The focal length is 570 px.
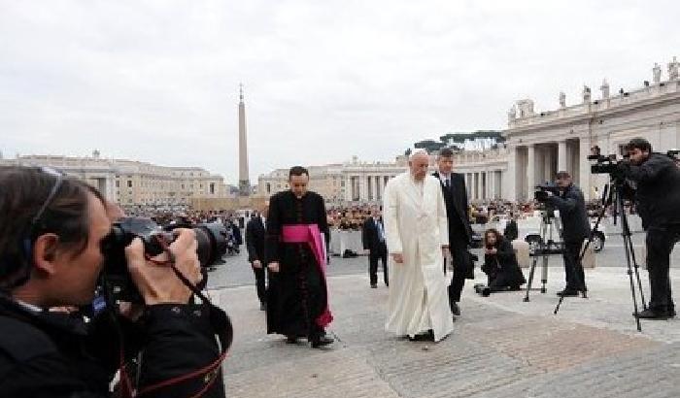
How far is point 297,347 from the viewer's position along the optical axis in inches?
227

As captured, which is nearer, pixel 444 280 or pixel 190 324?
pixel 190 324

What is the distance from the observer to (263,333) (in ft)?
21.8

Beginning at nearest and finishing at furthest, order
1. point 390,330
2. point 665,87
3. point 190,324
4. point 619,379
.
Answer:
point 190,324, point 619,379, point 390,330, point 665,87

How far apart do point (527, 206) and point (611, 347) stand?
103 feet

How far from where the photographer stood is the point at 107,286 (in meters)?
1.44

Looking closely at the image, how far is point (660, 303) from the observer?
235 inches

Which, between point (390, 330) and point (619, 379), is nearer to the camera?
point (619, 379)

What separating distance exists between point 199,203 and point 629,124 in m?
50.9

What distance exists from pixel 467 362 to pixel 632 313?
9.44 ft

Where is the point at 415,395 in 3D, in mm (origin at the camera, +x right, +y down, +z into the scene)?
(510, 1333, 3863)

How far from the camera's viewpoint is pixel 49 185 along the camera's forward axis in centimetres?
123

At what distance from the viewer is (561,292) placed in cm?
809

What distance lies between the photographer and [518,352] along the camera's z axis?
4.74 m

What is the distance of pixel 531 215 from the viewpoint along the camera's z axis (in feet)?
95.7

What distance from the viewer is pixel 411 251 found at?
5988 millimetres

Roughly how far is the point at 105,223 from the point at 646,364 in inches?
162

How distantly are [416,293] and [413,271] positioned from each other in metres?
0.24

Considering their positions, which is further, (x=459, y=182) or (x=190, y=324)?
(x=459, y=182)

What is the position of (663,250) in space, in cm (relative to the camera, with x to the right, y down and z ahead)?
(347, 56, 611)

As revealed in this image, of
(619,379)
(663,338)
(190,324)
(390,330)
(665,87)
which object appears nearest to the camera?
(190,324)

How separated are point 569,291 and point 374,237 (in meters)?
5.35

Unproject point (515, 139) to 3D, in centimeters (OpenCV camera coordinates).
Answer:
(1905, -649, 6194)
